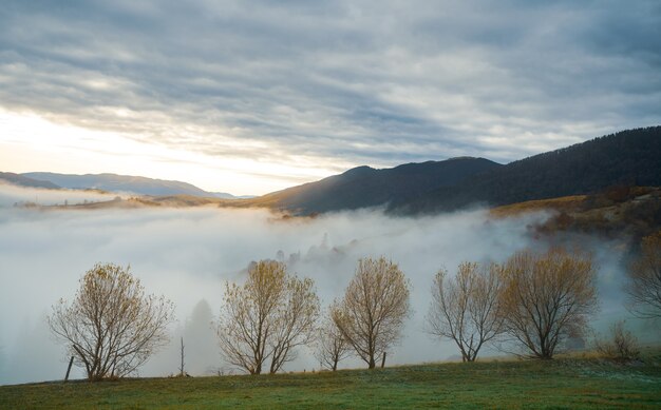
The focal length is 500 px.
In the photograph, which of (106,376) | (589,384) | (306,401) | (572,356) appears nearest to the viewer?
(306,401)

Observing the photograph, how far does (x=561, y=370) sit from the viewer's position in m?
42.4

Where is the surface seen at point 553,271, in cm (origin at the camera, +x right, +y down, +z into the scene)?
(2465, 734, 5475)

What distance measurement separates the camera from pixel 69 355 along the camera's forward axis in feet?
153

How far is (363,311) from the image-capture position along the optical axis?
57.3m

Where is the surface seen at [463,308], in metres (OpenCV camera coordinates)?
(16.19, 12.65, 60.62)

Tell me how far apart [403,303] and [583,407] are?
34381 mm

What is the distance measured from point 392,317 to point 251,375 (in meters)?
20.6

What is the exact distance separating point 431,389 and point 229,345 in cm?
2556

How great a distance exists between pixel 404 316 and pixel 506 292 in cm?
1197

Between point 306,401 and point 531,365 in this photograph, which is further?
point 531,365

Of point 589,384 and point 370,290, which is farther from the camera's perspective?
point 370,290

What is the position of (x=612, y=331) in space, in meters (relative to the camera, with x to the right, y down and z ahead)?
(30.48, 13.67, 53.53)

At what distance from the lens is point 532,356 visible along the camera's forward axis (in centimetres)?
5334

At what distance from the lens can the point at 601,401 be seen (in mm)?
26250

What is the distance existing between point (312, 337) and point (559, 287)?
2791cm

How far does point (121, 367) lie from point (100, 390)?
11.9 meters

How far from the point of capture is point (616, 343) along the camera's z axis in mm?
47531

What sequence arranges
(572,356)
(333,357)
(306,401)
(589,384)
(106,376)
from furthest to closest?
1. (333,357)
2. (572,356)
3. (106,376)
4. (589,384)
5. (306,401)

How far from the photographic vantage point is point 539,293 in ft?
180

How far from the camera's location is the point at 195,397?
31375 millimetres

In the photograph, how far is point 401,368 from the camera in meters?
46.4

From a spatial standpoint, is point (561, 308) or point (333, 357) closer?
point (561, 308)
